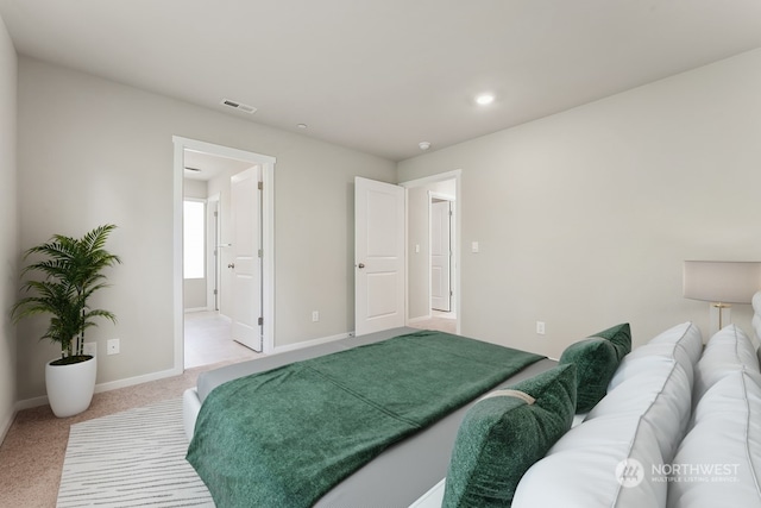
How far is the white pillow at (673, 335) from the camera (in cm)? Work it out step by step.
Edge pixels: (652, 338), (699, 359)
Physical size ≈ 20.0 cm
Size in pixels = sqrt((699 - 652)^2 + (359 - 338)^2) = 51 px
Focal length ≈ 330 px
Distance = focal length * physical size / size in pixels = 330 * 20.0 / 51 = 129.4 cm
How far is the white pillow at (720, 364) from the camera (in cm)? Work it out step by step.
Edge pixels: (734, 325), (694, 403)
Physical size ≈ 28.1 cm
Size in pixels = sqrt((734 - 694)^2 + (403 - 325)^2) = 88 px
Distance = focal length * physical size / size in pixels = 330 * 28.1 / 88 = 105.4 cm
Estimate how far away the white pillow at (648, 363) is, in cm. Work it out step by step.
Edge pixels: (609, 384), (693, 375)
Physical size ≈ 27.9 cm
Size in pixels = sqrt((693 - 609)^2 + (384 - 375)^2) = 84 px
Distance = focal length * physical size / size in pixels = 330 * 27.9 / 84 = 109.6 cm
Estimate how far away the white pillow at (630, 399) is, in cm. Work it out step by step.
Edge pixels: (594, 407), (679, 442)
Physical size ≈ 22.5 cm
Size in pixels = sqrt((679 - 594)^2 + (442 - 407)^2) = 92 px
Distance = focal length * physical size / size in pixels = 330 * 22.5 / 92 = 80.7 cm
